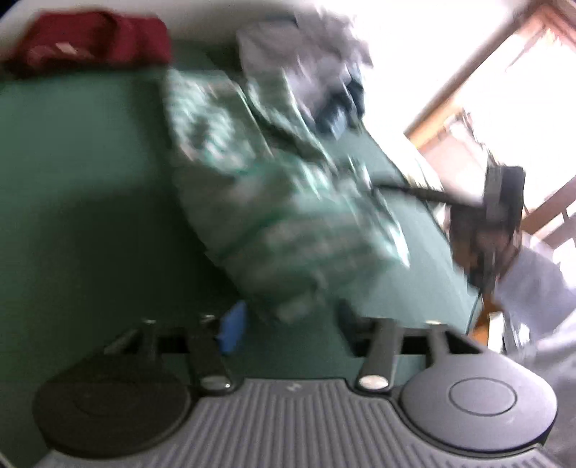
What's the z-distance of point (156, 109) from the camera? Tell me briefly. -> 0.300 m or so.
What's the z-distance of point (459, 322) from the camera? Tell me briefly. -> 0.375 m or so.
What's the z-distance of point (147, 80) from the camera? Tell me briefly. -> 0.330 m or so.
What's the z-distance of point (401, 208) from the camera? Tell me briefly. -> 0.489 m or so.
What's the z-distance of point (112, 289) from the camera? Tell me briefly. -> 0.163 m or so.
What's the z-distance of point (85, 243) from the camera? Tell me briefly. -> 0.167 m or so.
